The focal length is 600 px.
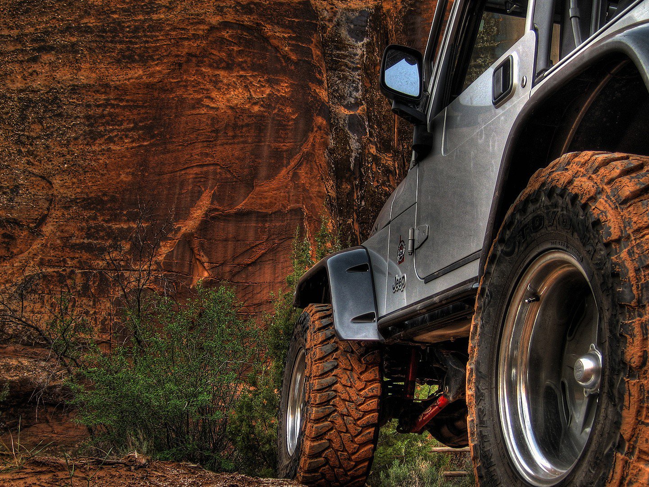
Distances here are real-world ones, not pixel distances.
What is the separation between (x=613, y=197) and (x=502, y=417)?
737 mm

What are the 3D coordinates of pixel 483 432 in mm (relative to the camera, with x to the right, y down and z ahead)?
(458, 544, 1742)

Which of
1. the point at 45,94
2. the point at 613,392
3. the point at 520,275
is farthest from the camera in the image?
the point at 45,94

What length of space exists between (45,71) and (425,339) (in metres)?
8.15

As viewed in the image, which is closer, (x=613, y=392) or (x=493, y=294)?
(x=613, y=392)

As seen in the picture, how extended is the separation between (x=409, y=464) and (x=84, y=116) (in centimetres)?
691

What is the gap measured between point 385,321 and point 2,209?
718 centimetres

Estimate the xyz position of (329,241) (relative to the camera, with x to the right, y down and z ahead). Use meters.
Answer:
(0.05, -0.03, 6.88)

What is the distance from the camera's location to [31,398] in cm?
656

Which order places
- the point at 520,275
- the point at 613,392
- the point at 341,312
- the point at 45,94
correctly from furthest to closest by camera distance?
the point at 45,94 > the point at 341,312 > the point at 520,275 > the point at 613,392

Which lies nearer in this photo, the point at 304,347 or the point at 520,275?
the point at 520,275

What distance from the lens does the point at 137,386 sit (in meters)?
4.28

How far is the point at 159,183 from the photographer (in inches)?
347

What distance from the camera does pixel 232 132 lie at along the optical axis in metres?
9.15

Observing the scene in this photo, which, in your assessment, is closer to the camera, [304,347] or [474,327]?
[474,327]

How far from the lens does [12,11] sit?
898 cm

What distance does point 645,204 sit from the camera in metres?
1.19

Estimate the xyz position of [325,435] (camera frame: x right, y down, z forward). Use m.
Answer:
(0.01, 1.03, 3.24)

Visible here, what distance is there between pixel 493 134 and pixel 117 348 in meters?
4.01

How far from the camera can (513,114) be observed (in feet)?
6.61

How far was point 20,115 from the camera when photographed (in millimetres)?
8628

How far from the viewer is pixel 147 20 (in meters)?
9.19

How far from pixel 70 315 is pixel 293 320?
9.67 feet
